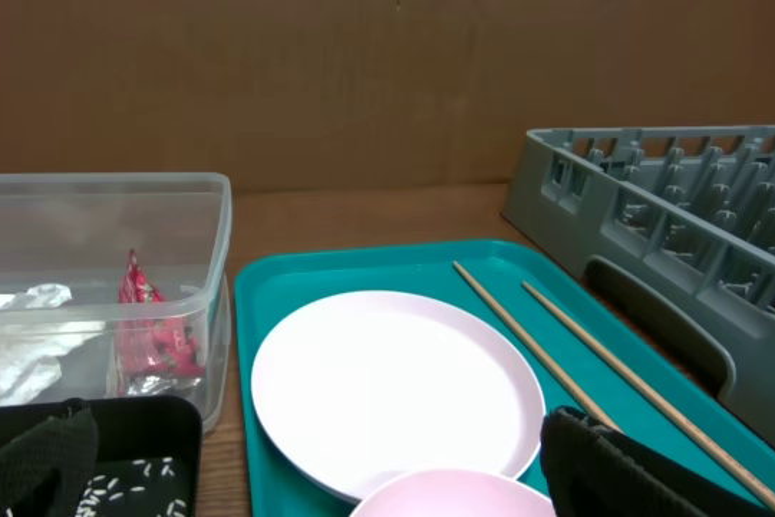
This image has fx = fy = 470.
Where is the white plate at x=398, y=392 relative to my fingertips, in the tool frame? Right by 5.2 centimetres, down by 14.5 centimetres, forward by 17.1 centimetres
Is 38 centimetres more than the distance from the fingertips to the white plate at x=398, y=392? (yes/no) Yes
